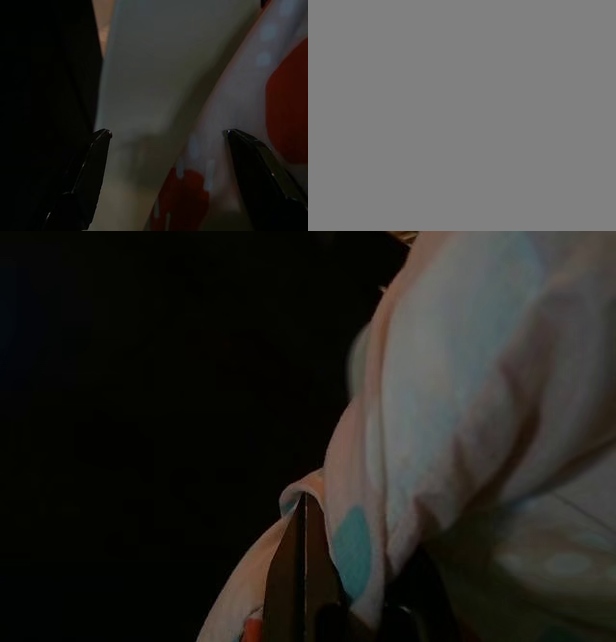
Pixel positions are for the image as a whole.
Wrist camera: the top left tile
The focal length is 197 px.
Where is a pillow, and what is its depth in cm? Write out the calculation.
Location: (270, 96)
Edge pixels: (286, 56), (286, 160)
Size in the image = 160 - 56 = 104 px
Real size ~ 5.9 cm
Depth = focal length * real size / size in the image = 197 * 5.9 / 104 = 11.2 cm
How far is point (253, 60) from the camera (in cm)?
11.3
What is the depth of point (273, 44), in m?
0.111
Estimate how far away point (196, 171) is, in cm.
10.9
